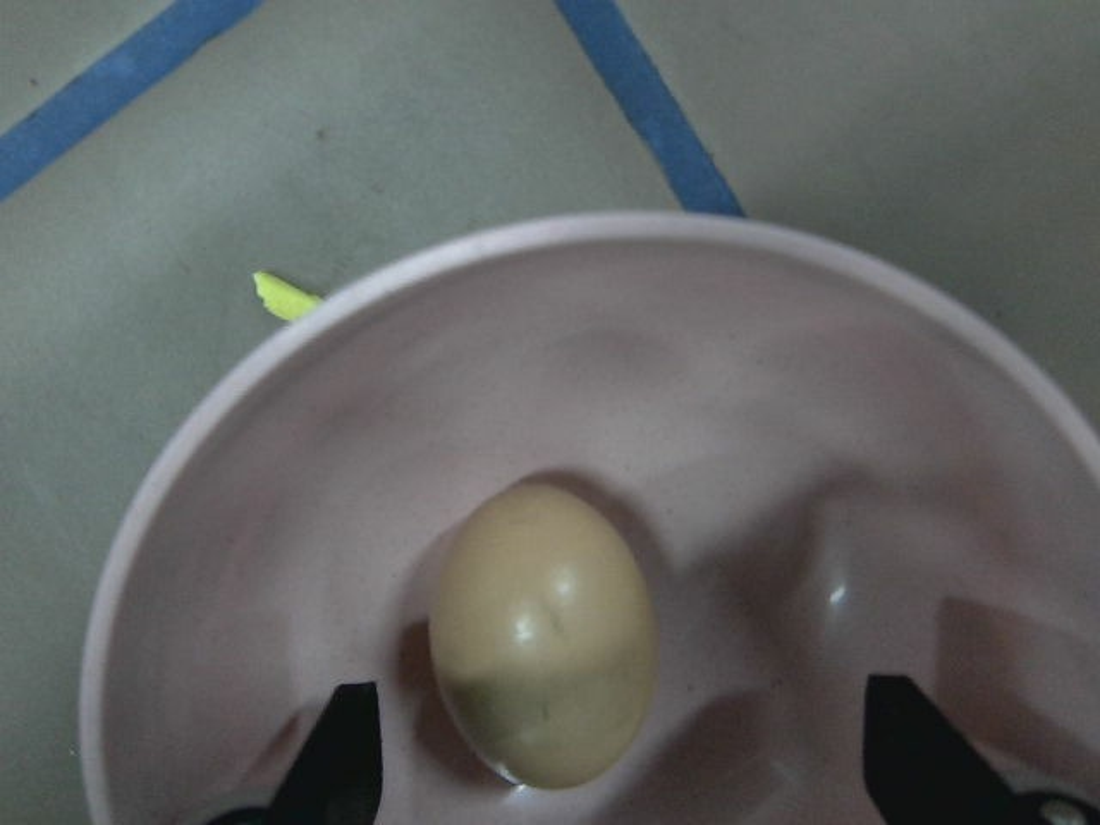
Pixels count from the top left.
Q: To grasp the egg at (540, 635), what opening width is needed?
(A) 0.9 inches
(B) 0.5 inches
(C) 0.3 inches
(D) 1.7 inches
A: D
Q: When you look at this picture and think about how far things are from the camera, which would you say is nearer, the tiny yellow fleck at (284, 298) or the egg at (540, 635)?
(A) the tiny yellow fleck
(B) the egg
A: B
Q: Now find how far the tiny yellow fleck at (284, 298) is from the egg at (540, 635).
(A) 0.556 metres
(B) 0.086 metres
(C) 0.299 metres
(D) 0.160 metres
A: B
